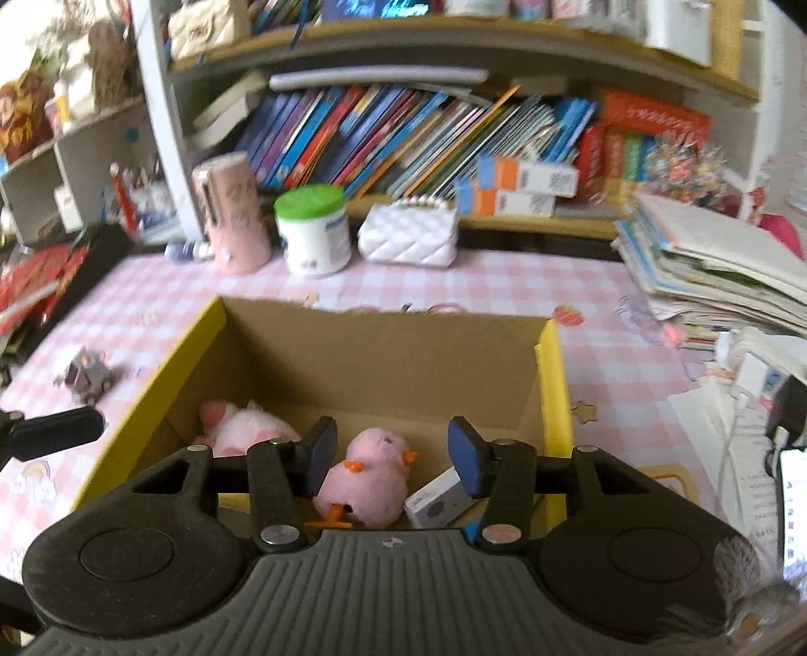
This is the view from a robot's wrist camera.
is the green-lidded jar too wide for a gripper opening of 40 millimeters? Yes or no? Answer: Yes
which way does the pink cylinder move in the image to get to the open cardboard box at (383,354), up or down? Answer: down
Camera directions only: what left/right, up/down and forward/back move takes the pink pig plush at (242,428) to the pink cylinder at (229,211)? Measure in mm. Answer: left by 117, up by 227 and forward by 226
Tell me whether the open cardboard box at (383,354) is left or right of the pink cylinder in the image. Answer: right
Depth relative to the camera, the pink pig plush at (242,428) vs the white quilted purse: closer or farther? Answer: closer
